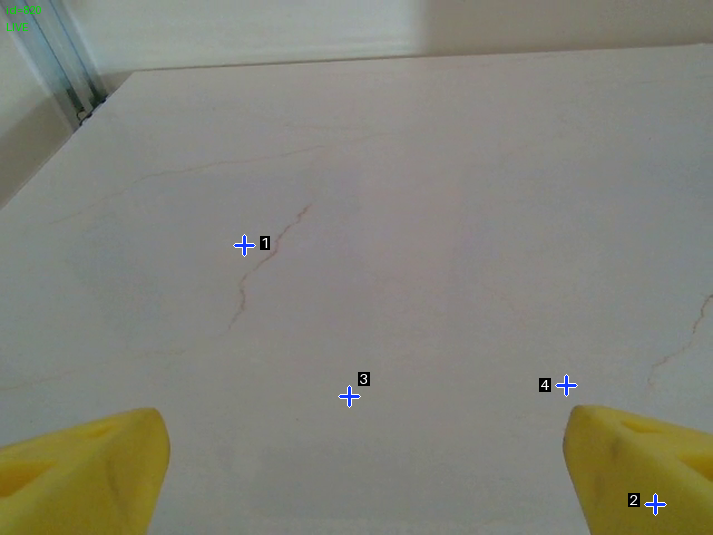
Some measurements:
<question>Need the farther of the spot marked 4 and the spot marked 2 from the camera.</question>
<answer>It's the spot marked 4.</answer>
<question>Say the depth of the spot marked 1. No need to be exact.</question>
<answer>That's 244 mm.</answer>
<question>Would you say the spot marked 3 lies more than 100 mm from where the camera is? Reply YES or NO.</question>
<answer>YES.</answer>
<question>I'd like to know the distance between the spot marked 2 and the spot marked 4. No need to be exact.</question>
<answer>Approximately 114 mm.</answer>
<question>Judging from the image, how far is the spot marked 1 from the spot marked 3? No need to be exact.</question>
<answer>Around 110 mm.</answer>
